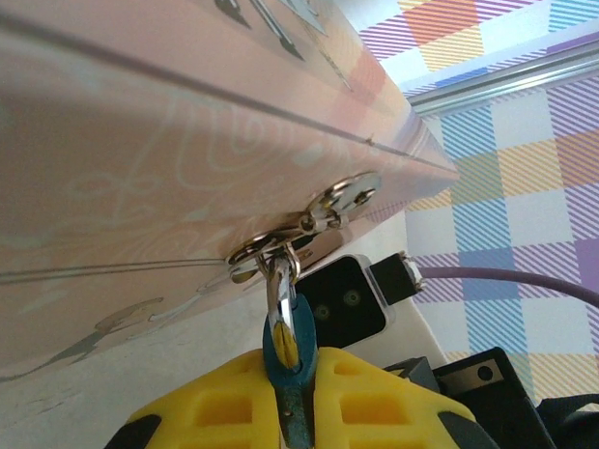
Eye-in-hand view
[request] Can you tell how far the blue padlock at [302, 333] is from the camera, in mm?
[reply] 79
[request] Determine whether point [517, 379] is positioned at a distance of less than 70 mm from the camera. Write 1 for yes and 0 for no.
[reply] 0
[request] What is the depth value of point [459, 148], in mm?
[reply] 719
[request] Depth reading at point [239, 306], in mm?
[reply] 256
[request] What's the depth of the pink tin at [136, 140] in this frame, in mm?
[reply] 38
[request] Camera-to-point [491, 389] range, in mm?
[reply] 157
